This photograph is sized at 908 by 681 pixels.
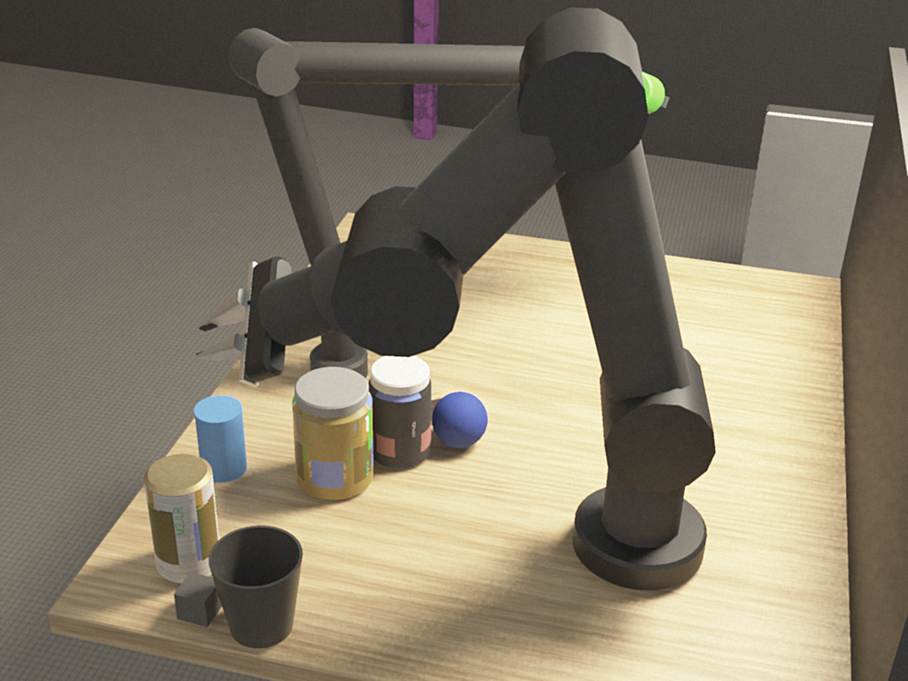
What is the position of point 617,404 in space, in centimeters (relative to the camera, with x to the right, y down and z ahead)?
(15.7, 6.1, 118.1)

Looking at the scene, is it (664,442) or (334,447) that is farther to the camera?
(334,447)

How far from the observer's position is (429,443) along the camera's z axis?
4.675 feet

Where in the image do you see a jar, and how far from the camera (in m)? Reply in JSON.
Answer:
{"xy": [400, 411], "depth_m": 1.370}

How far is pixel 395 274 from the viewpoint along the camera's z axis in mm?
998

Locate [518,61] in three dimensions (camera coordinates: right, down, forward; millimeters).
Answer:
(72, -311, 1370)

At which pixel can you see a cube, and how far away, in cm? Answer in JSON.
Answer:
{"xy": [197, 600], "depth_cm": 118.6}

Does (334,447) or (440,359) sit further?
(440,359)

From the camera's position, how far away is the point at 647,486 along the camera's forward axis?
3.933ft

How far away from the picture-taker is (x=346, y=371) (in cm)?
136.0

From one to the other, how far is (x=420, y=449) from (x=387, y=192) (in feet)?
1.373

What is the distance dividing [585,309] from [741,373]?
246mm

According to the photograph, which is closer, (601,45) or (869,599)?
(601,45)

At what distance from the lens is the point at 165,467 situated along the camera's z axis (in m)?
1.218

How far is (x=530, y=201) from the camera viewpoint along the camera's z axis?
1.039 meters

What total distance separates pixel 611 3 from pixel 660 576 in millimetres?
3046

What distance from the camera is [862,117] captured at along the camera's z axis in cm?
262.4

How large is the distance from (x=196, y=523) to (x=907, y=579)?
659 mm

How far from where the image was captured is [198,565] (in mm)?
1240
